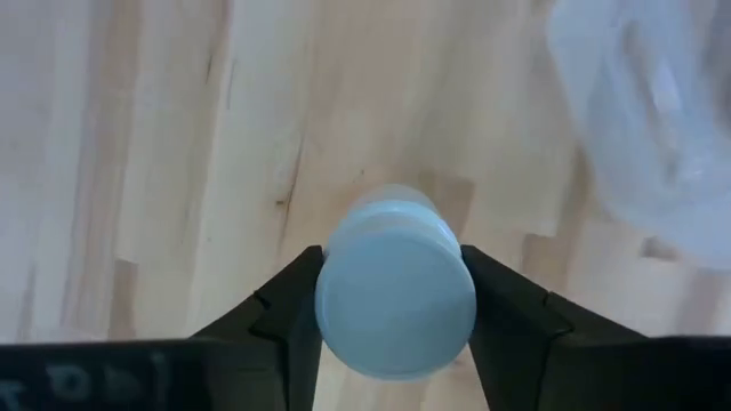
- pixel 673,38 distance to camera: 0.171 m
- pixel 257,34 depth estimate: 0.184 m
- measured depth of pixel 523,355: 0.070 m
